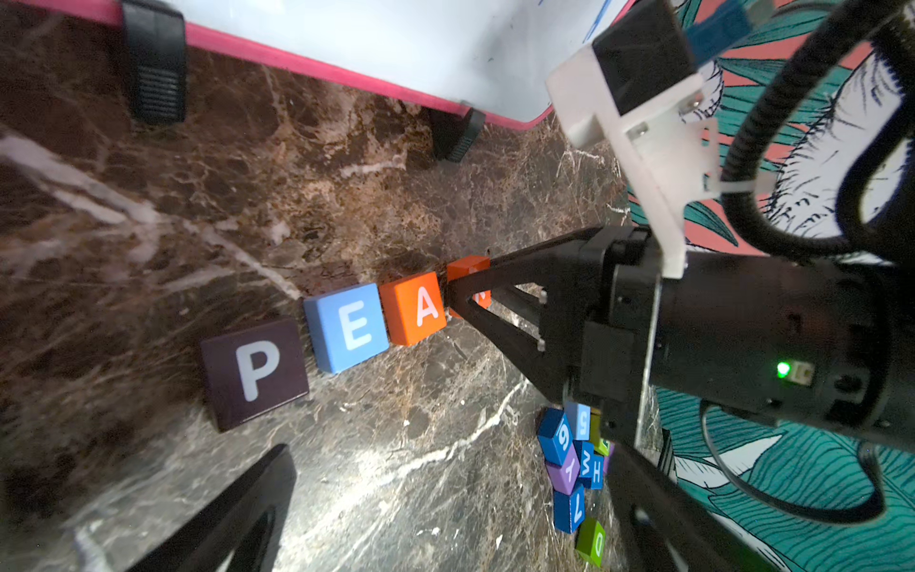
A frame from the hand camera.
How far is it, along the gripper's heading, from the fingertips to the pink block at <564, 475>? About 10.8 cm.
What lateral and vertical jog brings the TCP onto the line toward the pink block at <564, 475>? I'd say 9.7 cm right and 17.2 cm down.
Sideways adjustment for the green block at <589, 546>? I'd say 13.2 cm right.
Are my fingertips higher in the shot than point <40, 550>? Yes.
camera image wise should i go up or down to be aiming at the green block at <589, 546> Shift down.
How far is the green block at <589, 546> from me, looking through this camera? I'd say 30.1 cm.
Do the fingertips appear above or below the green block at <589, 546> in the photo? The fingertips appear above the green block at <589, 546> in the photo.
